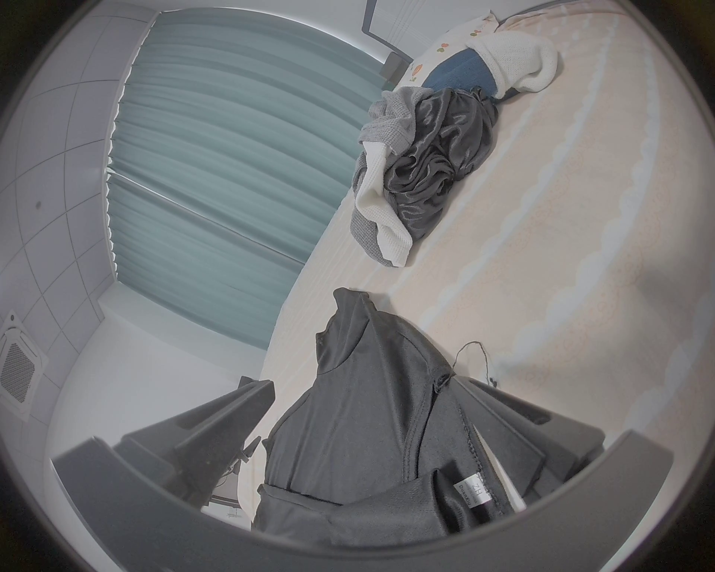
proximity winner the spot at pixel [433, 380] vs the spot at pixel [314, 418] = spot at pixel [433, 380]
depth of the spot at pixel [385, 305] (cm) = 25.4
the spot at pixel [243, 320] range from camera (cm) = 221.3
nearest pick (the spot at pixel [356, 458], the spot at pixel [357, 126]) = spot at pixel [356, 458]
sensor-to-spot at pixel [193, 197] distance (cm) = 128.5
